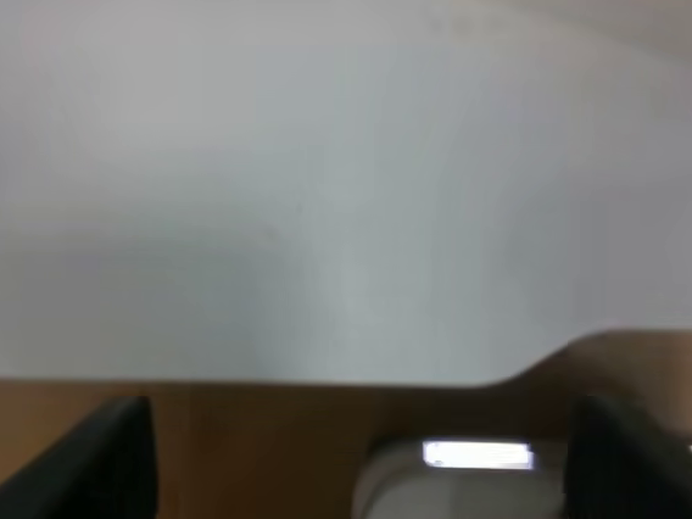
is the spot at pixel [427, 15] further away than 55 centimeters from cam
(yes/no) No.
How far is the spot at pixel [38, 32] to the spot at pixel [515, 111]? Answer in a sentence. The estimated distance from the spot at pixel [515, 111] to the spot at pixel [38, 32] is 20.0 centimeters.
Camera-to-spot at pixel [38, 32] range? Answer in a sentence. In this image, the depth of the spot at pixel [38, 32] is roughly 30.7 centimeters.
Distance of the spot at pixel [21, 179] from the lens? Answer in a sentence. The spot at pixel [21, 179] is at a depth of 30.8 centimeters.
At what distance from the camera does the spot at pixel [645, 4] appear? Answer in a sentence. From where the picture was taken, the spot at pixel [645, 4] is about 30.8 centimeters away.
